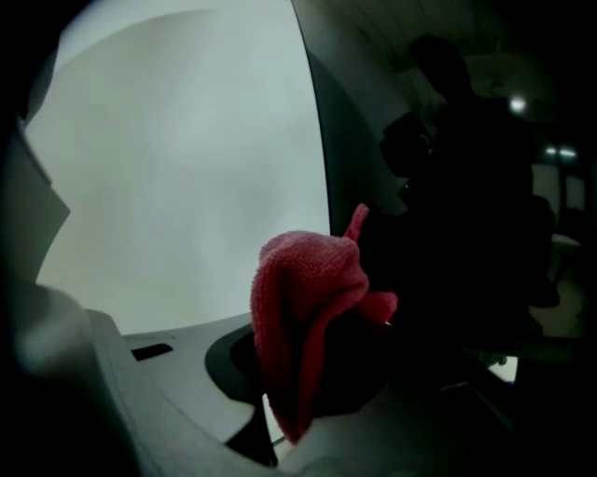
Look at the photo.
### For this image, determine the depth of pixel <174, 168>. Answer in meters. Number only.
0.142

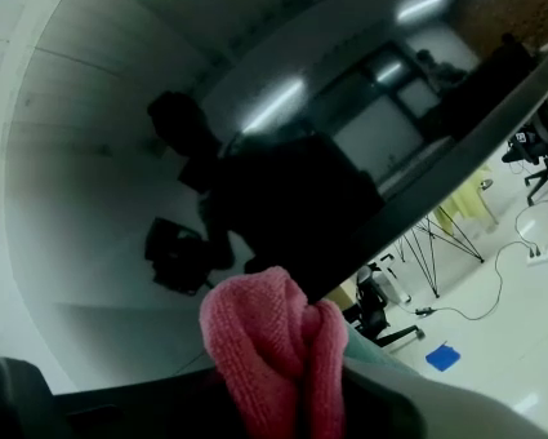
### For this image, determine the depth of pixel <457, 260>. Answer in meters. Number only.
1.194

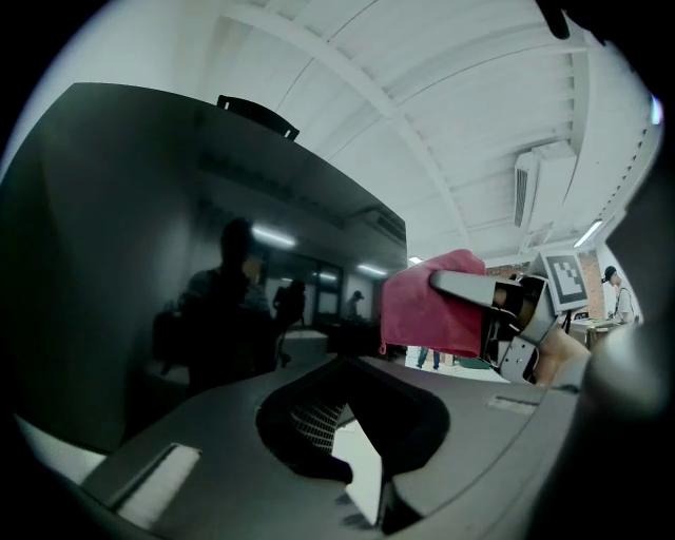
### For this image, determine the depth of pixel <373, 146>. Answer in meters. Number only.
1.363

